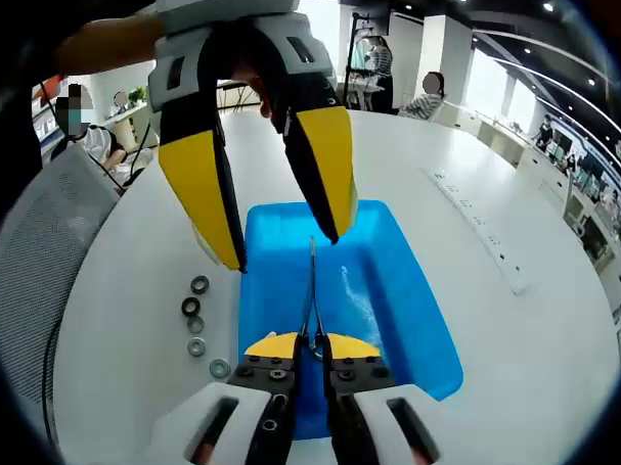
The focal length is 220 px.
Prompt: distance from camera to the blue container at (395, 284) (cm)?
Response: 16.1

Prompt: I'm wondering how far pixel (384, 206) is from the blue container at (395, 284). Measure in cm.
Response: 6.9

Prompt: Depth-wise, pixel (290, 354) or pixel (384, 206): which comes first?
Response: pixel (290, 354)

Prompt: Can you tell me whether pixel (453, 99) or pixel (384, 324) is closer to the camera?
Response: pixel (384, 324)

